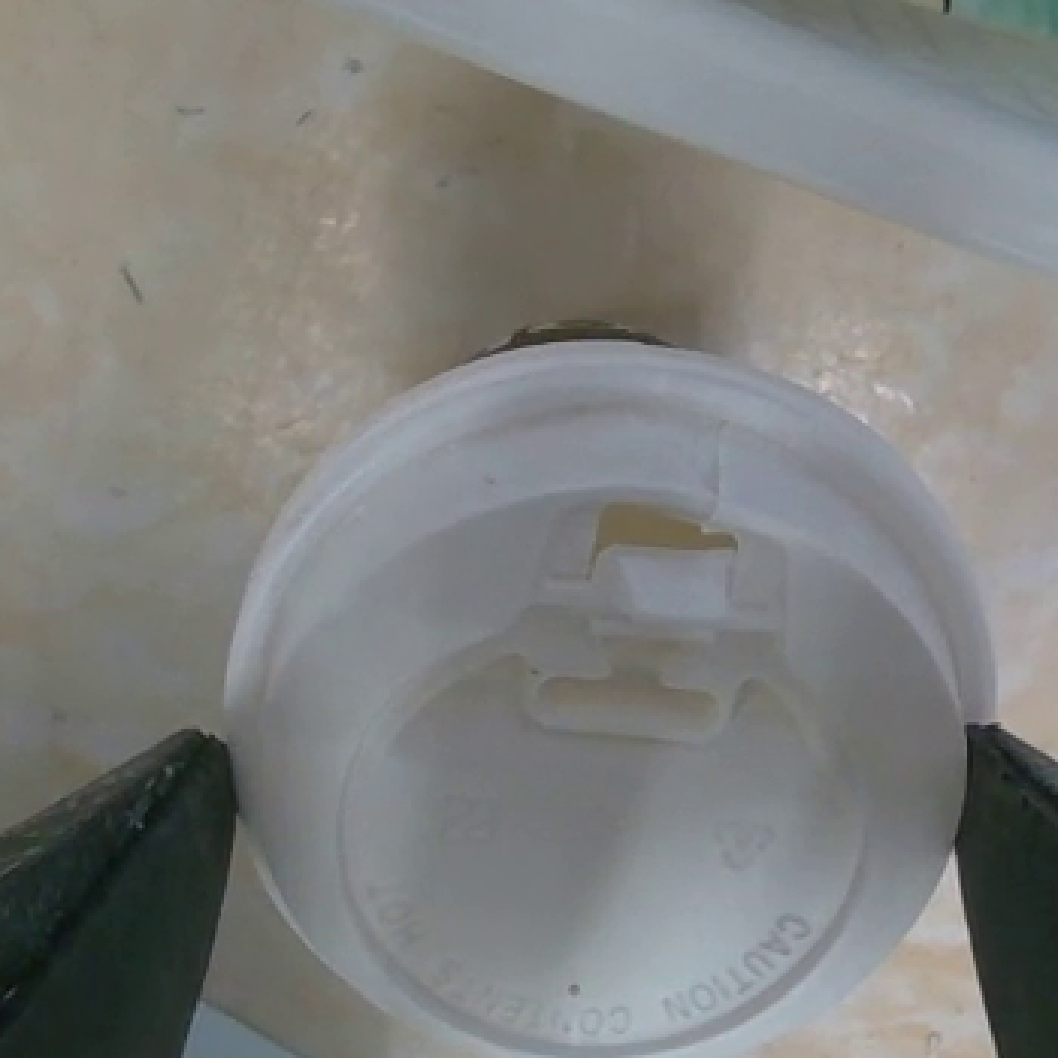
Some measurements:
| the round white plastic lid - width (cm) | 8.0 |
